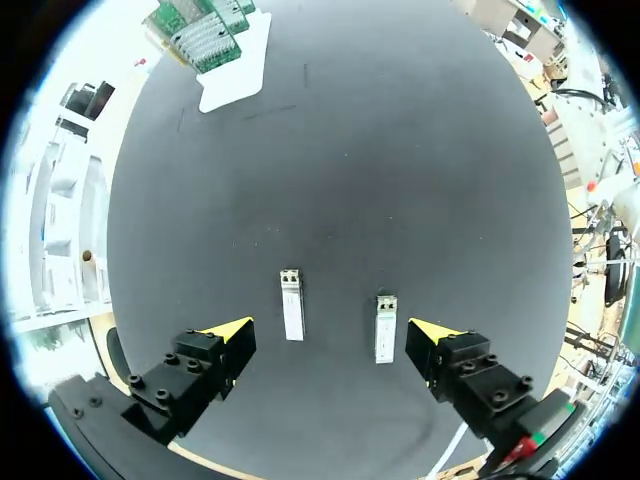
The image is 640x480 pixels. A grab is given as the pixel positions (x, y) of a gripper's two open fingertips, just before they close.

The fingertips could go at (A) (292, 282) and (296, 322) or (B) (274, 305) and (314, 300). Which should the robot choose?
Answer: B

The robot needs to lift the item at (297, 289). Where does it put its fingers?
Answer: [[272, 305], [317, 305]]

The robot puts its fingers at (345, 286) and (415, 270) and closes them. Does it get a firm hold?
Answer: No

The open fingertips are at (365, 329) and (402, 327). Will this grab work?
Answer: Yes

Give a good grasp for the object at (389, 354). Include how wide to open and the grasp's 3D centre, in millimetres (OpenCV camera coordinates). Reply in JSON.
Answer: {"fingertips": [[361, 331], [407, 328]], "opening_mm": 37, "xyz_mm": [42, 66, 150]}

